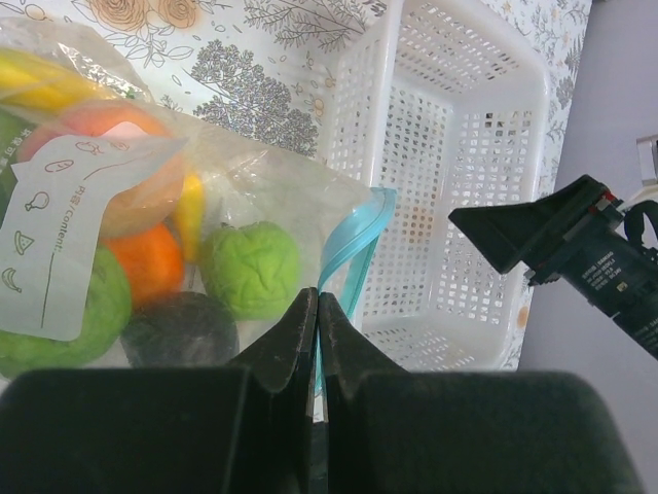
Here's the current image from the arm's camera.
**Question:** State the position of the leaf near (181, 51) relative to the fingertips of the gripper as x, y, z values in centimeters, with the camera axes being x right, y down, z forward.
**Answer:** [-10.3, -16.7, 15.0]

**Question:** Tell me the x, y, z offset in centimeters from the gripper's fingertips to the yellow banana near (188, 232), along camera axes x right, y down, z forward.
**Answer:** [-8.3, -3.0, 10.7]

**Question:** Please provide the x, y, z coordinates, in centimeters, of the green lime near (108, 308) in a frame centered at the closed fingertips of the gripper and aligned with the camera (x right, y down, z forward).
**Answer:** [-10.4, 1.0, 5.0]

